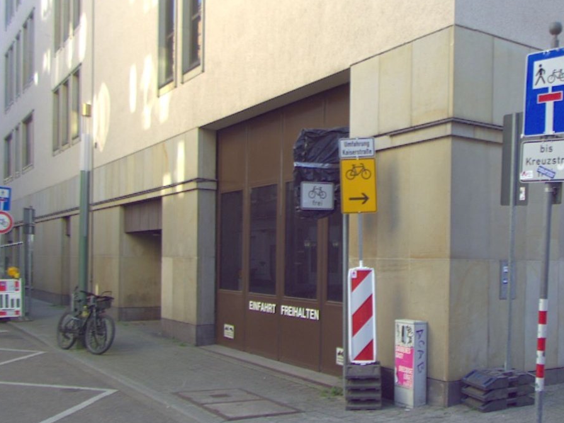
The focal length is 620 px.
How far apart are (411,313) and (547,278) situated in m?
1.78

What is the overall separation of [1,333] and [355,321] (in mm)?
10434

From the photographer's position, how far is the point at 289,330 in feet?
33.3

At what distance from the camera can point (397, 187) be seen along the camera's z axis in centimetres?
737

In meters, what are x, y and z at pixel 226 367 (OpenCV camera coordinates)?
(-0.84, 2.33, 9.66)

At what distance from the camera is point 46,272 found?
23794 mm

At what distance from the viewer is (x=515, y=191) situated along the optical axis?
6.49 metres

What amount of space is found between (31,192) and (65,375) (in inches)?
764

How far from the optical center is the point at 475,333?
6.68 m

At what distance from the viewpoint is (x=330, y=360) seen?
9100mm

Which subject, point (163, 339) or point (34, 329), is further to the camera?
point (34, 329)

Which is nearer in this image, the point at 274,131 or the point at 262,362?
the point at 262,362

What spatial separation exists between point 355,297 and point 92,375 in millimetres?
4137

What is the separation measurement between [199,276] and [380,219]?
5.56 m

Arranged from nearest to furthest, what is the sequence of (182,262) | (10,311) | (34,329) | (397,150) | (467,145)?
(467,145) < (397,150) < (182,262) < (34,329) < (10,311)

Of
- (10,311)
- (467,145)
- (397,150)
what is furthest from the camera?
(10,311)

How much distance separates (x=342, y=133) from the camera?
906 cm

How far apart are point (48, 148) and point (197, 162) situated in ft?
44.1

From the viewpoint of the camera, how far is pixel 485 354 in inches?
265

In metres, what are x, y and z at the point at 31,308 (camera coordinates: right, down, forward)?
(-8.04, 3.05, 20.78)

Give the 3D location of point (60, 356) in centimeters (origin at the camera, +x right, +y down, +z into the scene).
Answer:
(-375, 239, 1086)

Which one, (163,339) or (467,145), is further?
(163,339)

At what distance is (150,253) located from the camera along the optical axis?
16803 mm
